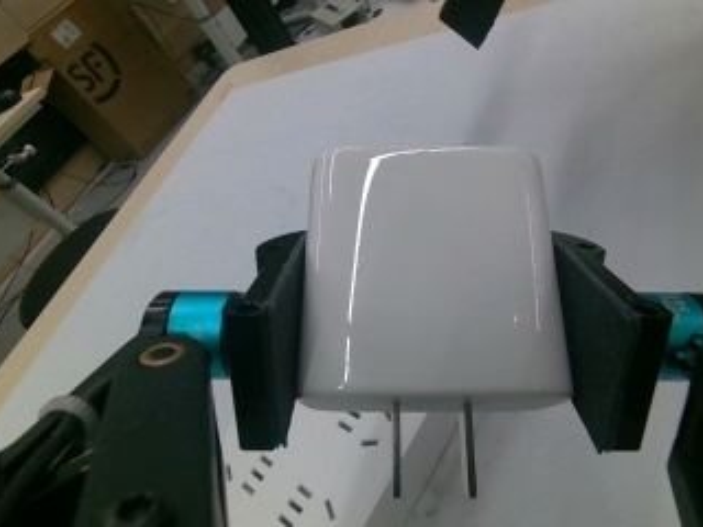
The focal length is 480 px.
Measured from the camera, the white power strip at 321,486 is 0.2 metres away.
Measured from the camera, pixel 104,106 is 2.3 metres away.
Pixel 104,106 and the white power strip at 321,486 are 2.5 metres apart.
